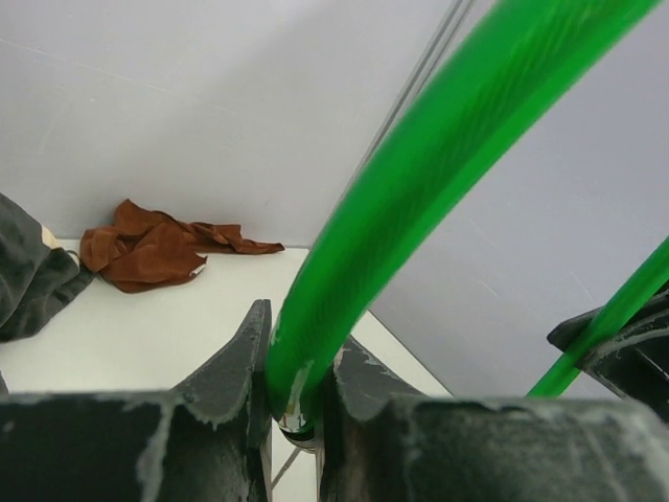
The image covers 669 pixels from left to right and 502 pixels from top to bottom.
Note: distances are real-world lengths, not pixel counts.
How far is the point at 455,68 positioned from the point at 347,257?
1.28 inches

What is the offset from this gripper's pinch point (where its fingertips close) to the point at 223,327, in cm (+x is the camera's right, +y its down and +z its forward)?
(-14.6, 9.0, 48.3)

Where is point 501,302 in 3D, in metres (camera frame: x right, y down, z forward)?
(0.298, 0.093, 0.833)

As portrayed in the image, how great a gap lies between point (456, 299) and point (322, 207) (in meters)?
0.342

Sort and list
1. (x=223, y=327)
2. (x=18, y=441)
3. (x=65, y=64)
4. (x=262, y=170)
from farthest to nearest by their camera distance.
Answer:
(x=262, y=170) > (x=223, y=327) > (x=65, y=64) > (x=18, y=441)

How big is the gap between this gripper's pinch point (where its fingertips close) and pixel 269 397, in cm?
5.4

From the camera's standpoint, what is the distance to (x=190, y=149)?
70.3cm

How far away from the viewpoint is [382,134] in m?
0.975

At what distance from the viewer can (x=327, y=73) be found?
78.7cm

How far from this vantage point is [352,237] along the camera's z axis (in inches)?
2.92

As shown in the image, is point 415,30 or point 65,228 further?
point 415,30

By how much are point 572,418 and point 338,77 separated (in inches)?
32.95

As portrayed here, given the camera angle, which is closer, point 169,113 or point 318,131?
point 169,113

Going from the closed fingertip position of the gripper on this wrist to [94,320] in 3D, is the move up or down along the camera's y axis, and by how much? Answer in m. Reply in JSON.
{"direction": "down", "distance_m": 0.064}

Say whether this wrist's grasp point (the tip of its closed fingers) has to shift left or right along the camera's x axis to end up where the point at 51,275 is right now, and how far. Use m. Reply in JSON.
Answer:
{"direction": "left", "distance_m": 0.304}

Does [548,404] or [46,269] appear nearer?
[548,404]

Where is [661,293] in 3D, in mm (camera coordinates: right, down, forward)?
(180, 23, 260)

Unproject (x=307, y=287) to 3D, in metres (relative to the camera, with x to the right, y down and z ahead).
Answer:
(-0.005, 0.006, 0.081)

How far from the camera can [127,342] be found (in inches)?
20.37

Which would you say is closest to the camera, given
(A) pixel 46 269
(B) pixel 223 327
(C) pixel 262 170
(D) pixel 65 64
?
(A) pixel 46 269

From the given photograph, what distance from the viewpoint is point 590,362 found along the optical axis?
0.233 m

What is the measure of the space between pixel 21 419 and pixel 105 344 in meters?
0.531

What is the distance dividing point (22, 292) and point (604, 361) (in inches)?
18.67

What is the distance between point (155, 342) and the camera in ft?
1.777

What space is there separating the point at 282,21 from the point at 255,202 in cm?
32.4

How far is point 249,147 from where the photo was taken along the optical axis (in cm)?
77.5

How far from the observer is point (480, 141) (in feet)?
0.208
